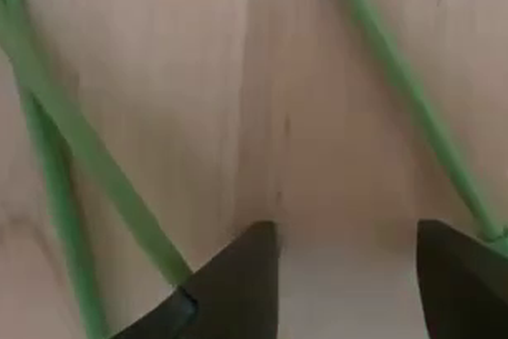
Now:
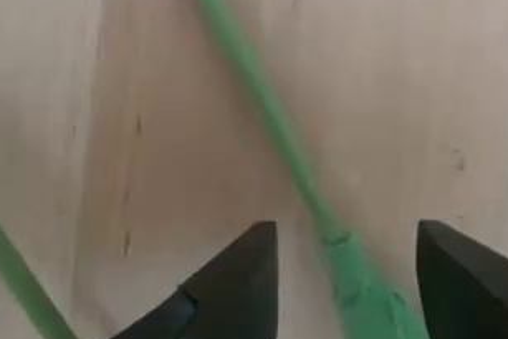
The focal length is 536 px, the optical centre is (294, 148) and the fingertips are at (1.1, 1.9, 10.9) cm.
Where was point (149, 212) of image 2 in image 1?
[302, 212]
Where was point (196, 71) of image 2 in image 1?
[342, 70]
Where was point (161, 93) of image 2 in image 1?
[308, 93]
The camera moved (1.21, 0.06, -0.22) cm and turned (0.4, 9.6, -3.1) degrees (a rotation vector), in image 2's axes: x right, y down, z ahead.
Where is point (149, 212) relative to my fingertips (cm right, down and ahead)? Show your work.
Same point in image 1: (302, 212)
Lens distortion: small
Corrected for the turn = (302, 212) rotated by (-0.4, -9.6, 3.1) degrees = (208, 214)
Shift in x = 208 − 149 = 59 px
Pixels from centre = 208 − 294 = -86 px
Depth = (focal length × move right − pixels from centre × move ahead) / shift = (536 × 1.21 − (-86) × (-0.22)) / 59 = (648.56 − 18.92) / 59 = 629.64 / 59 = 10.7 cm
Right of the camera = (x − centre x) × depth / focal length = (149 − 294) × 10.7 / 536 = -2.9 cm
Down from the camera = (y − centre y) × depth / focal length = (212 − 148) × 10.7 / 536 = 1.3 cm
From the fingertips = (right, down, depth) − fingertips = (-2.9, 1.3, 10.7) − (1.1, 1.9, 10.9) = (-4.0, -0.6, -0.2) cm
Is that point where the fingertips would close? maybe
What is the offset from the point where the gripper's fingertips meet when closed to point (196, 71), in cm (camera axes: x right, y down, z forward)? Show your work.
Same point in image 1: (342, 70)
Lens distortion: small
Corrected for the turn = (342, 70) rotated by (-0.4, -9.6, 3.1) degrees = (256, 74)
Shift in x = 256 − 196 = 60 px
Pixels from centre = 256 − 294 = -38 px
Depth = (focal length × move right − pixels from centre × move ahead) / shift = (536 × 1.21 − (-38) × (-0.22)) / 60 = (648.56 − 8.36) / 60 = 640.2 / 60 = 10.7 cm
Right of the camera = (x − centre x) × depth / focal length = (196 − 294) × 10.7 / 536 = -2.0 cm
Down from the camera = (y − centre y) × depth / focal length = (71 − 148) × 10.7 / 536 = -1.5 cm
From the fingertips = (right, down, depth) − fingertips = (-2.0, -1.5, 10.7) − (1.1, 1.9, 10.9) = (-3.1, -3.4, -0.2) cm
Is that point where the fingertips would close? no
